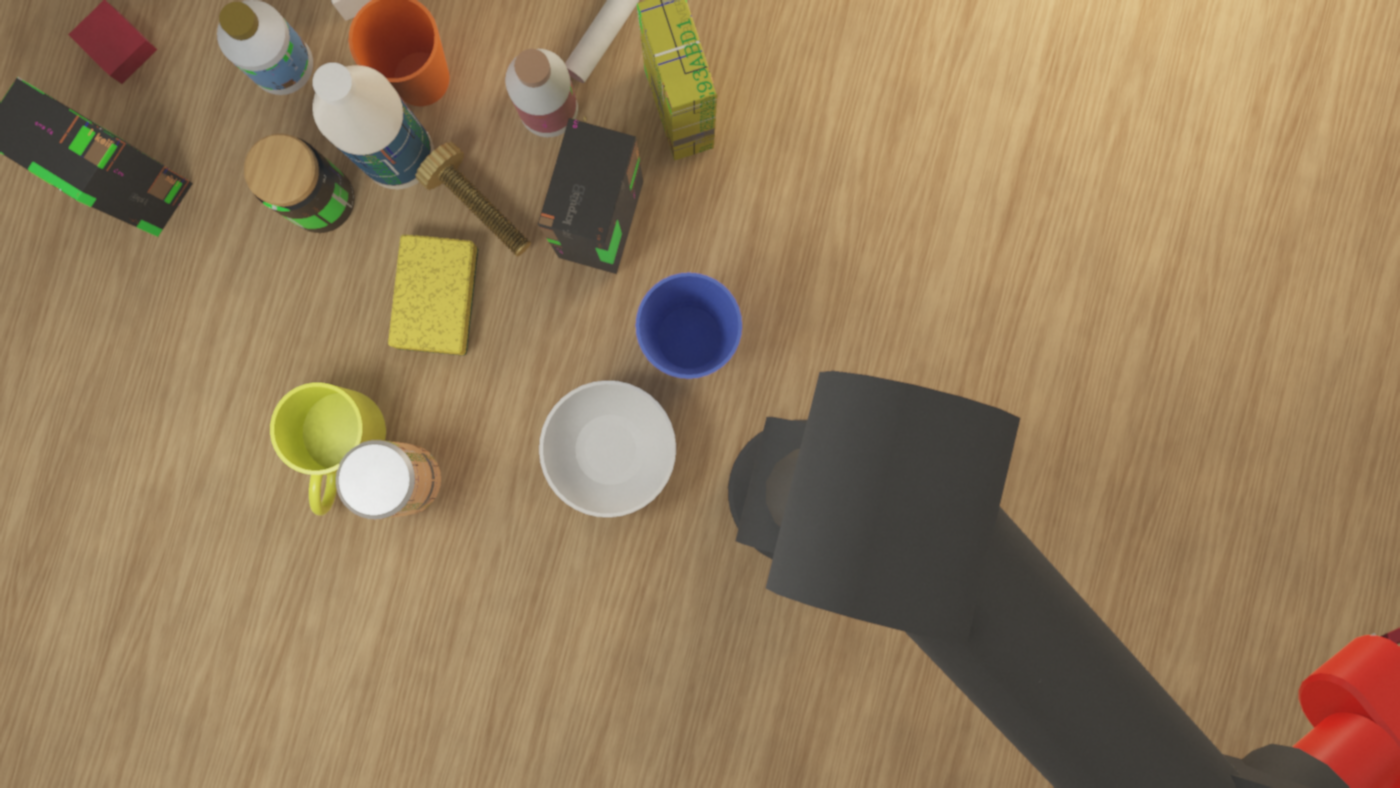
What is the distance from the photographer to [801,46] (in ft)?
4.057

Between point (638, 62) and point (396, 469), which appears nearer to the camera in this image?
point (396, 469)

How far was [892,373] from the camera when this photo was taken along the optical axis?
3.994 ft

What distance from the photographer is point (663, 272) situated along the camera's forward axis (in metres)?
1.222

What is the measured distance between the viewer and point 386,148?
1.099m

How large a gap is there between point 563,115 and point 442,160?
0.117 m

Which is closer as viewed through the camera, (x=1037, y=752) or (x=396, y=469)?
(x=1037, y=752)

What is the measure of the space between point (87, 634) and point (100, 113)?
0.487 metres

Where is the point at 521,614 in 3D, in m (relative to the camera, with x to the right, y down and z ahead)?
(-0.165, 0.203, 1.201)

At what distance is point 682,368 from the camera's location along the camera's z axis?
3.950 feet

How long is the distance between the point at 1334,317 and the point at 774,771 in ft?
2.210

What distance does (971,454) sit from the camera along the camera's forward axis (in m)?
0.594

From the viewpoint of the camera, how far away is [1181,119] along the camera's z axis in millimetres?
1234

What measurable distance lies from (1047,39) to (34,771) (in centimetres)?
116.2

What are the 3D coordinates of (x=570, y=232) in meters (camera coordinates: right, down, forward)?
(-0.105, -0.131, 1.057)

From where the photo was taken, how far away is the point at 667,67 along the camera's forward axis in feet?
3.467
